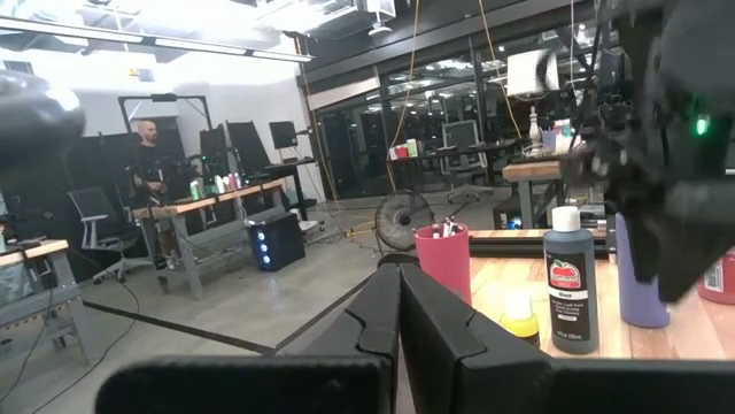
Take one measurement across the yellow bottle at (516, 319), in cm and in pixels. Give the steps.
Physical span ≈ 3.5 cm
Opposite edges: (500, 319), (536, 319)
Span in pixels = 536 − 500 = 36 px
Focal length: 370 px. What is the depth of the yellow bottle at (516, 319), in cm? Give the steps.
Depth = focal length × physical span / span in pixels = 370 × 3.5 / 36 = 36.0 cm
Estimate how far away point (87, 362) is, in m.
2.421
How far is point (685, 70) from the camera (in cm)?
21.2
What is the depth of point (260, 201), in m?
3.656
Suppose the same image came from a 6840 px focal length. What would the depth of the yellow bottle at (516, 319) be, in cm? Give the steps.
Depth = focal length × physical span / span in pixels = 6840 × 3.5 / 36 = 665.0 cm
